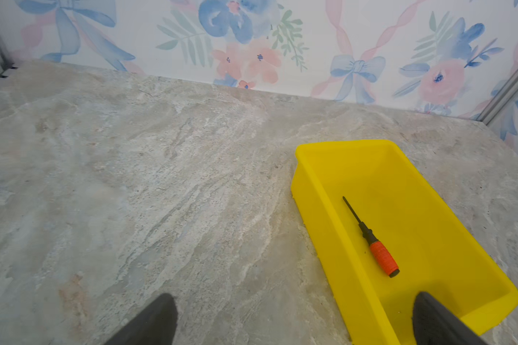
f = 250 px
Should you shift left or right to be lined up with the yellow bin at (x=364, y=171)?
Right
Is the screwdriver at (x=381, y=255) right of the gripper or left of it?
Right
So how far away from us is the yellow bin in this picture?
41.0cm
Project the fingertip-to-screwdriver vector onto the approach axis: how long is it?
16.8cm
